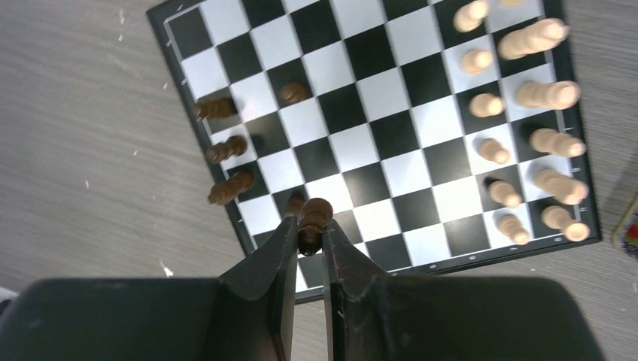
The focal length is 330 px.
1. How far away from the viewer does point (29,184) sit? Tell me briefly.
The depth is 34.0 centimeters.
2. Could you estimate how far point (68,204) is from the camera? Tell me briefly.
I'd estimate 33.9 centimeters.
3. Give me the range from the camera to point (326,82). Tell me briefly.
24.6 centimeters, roughly.
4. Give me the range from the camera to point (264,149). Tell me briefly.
The depth is 26.8 centimeters.
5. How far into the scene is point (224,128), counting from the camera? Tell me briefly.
27.0 centimeters or so.
